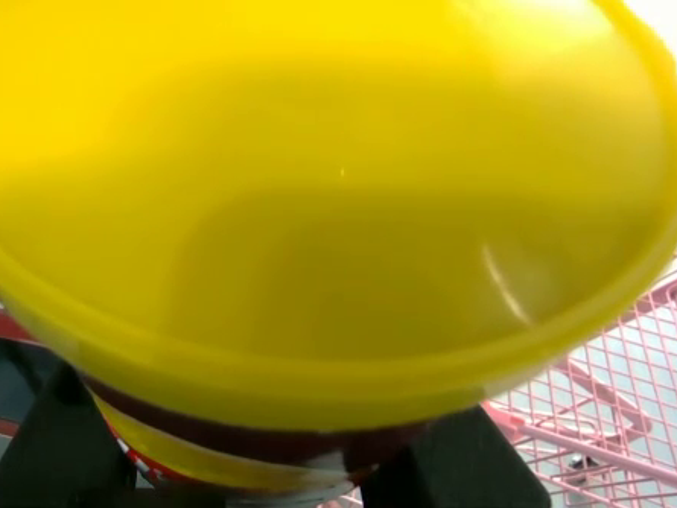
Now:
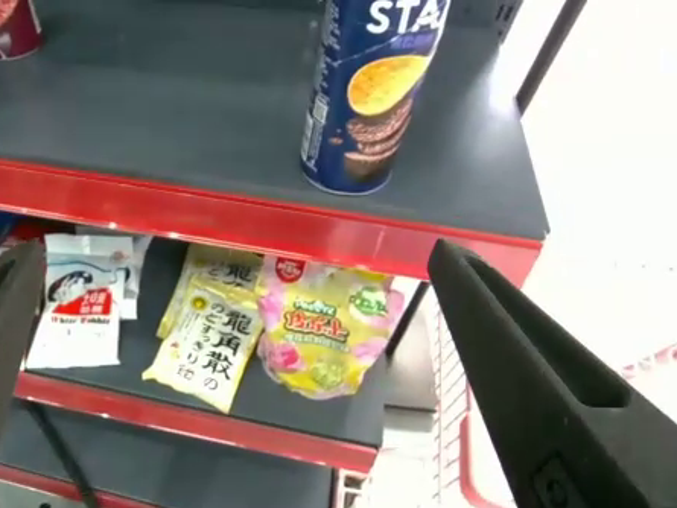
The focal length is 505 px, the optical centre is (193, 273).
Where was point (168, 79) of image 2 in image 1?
out of view
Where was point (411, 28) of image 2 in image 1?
out of view
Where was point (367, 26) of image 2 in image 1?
out of view
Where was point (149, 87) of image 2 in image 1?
out of view
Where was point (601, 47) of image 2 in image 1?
out of view
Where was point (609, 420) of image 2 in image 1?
on the gripper
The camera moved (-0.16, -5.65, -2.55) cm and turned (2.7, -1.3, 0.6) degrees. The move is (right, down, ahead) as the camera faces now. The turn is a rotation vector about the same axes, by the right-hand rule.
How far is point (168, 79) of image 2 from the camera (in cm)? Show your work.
Match in image 1: out of view, so can't triangulate
Estimated depth ≈ 45.3 cm
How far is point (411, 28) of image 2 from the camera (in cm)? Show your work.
Match in image 1: out of view, so can't triangulate
Estimated depth ≈ 25.0 cm
